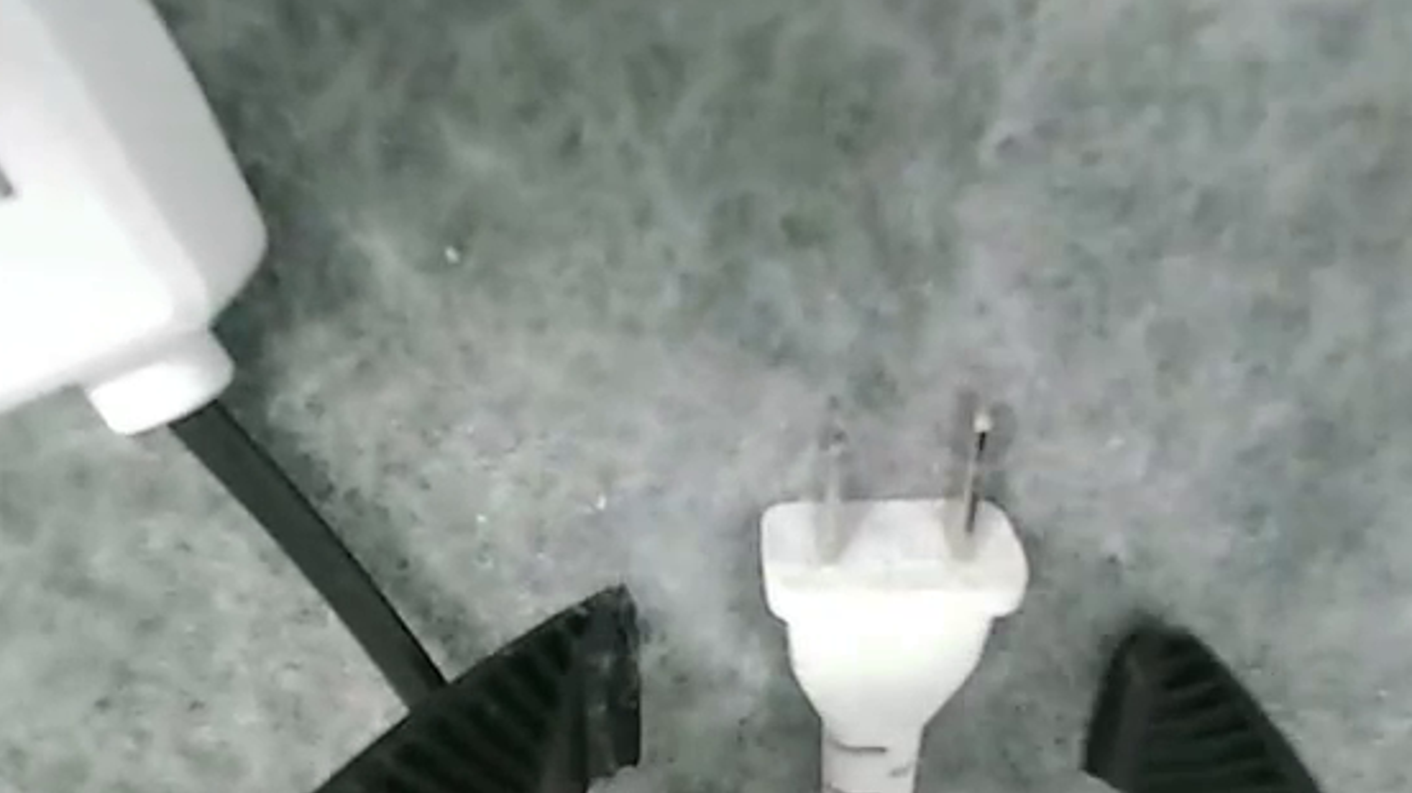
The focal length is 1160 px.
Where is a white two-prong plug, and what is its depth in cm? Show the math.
Location: (888, 594)
Edge pixels: (794, 665), (1017, 608)
Apparent size = sqrt((1017 - 794)**2 + (665 - 608)**2) = 230 px
Actual size ~ 2.4 cm
Distance from the camera = focal length * actual size / apparent size = 1160 * 2.4 / 230 = 12.1 cm
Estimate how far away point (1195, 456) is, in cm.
12.4
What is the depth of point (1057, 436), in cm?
12.3
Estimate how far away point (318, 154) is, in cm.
10.7
